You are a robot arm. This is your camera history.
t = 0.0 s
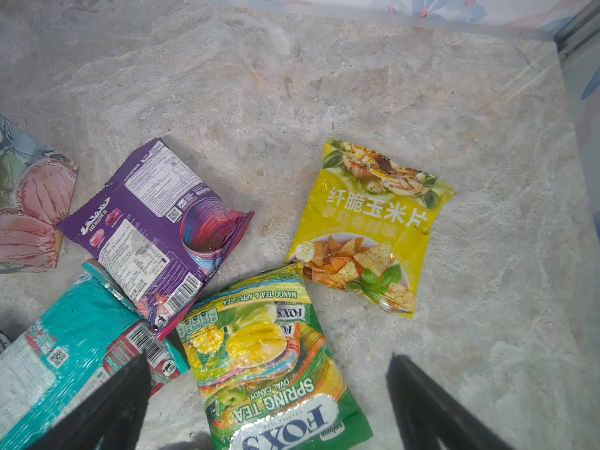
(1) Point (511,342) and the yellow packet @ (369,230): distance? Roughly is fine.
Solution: about 19 centimeters
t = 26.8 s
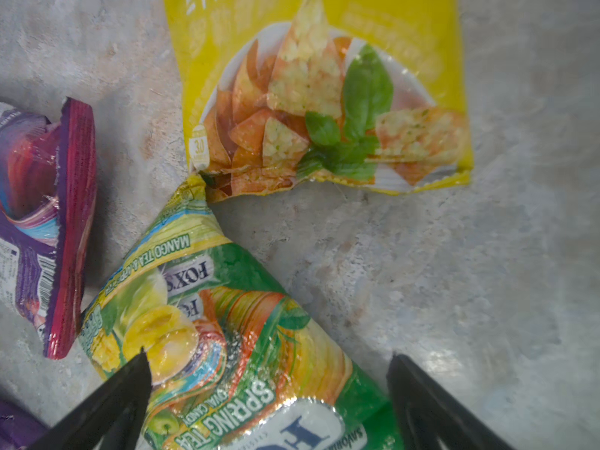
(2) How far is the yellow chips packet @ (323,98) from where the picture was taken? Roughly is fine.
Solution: about 9 centimeters
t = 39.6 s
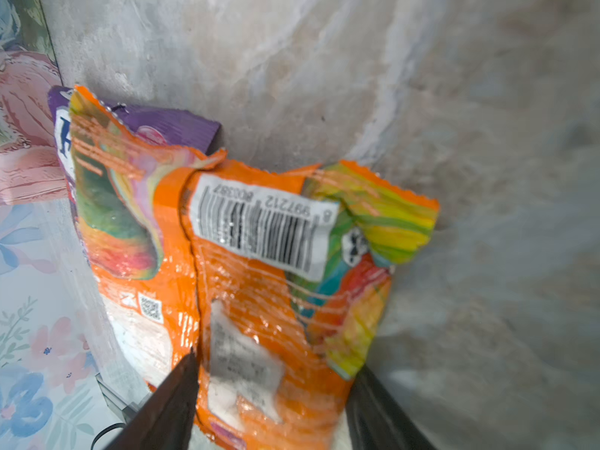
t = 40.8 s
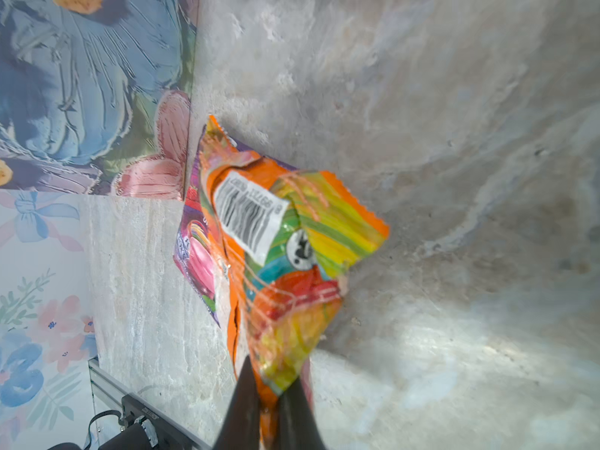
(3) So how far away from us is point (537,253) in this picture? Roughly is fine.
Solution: about 12 centimeters
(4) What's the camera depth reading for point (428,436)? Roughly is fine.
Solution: about 15 centimeters
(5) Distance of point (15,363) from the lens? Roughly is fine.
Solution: about 42 centimeters
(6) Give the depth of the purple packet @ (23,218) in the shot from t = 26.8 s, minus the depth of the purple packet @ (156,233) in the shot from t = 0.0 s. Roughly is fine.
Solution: -10 centimeters
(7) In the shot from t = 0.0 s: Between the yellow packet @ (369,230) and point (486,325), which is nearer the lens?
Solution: the yellow packet @ (369,230)
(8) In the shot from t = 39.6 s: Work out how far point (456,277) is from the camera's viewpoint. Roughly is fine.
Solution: about 7 centimeters
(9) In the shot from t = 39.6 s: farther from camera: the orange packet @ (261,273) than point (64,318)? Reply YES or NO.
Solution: NO
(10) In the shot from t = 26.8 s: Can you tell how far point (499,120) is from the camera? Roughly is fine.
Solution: about 11 centimeters
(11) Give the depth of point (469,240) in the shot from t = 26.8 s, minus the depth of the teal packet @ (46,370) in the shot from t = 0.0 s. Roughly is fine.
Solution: -6 centimeters
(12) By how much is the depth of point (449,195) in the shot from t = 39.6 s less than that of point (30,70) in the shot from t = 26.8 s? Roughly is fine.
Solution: 9 centimeters
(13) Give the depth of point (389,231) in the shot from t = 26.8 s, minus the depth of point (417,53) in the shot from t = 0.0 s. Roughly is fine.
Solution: -23 centimeters
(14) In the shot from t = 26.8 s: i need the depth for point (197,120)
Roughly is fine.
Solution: about 12 centimeters
